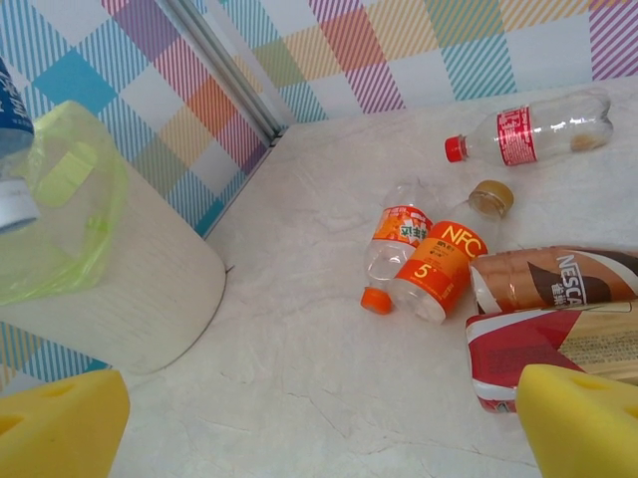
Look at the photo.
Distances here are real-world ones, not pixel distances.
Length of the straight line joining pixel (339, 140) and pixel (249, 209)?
199mm.

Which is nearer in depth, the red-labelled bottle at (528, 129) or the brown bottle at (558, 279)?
The brown bottle.

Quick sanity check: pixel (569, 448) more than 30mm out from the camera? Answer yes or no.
Yes.

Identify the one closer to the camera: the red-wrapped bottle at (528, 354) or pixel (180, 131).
The red-wrapped bottle at (528, 354).

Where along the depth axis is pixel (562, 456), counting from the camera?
77mm.

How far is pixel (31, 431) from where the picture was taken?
64mm.

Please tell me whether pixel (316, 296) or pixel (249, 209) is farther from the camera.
Pixel (249, 209).

